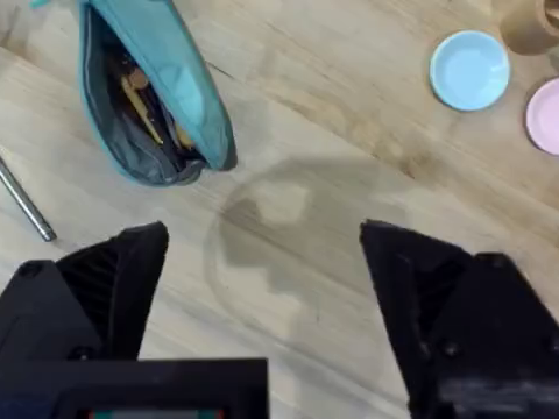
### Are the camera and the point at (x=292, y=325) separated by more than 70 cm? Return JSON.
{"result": false}

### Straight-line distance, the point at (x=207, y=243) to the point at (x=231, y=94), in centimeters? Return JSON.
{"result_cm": 16.0}

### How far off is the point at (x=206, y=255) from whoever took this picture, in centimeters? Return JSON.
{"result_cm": 45.7}

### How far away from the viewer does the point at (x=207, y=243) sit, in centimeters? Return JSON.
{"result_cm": 45.6}

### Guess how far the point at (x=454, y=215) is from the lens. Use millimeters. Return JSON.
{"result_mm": 462}

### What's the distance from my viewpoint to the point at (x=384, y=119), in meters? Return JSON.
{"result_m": 0.450}

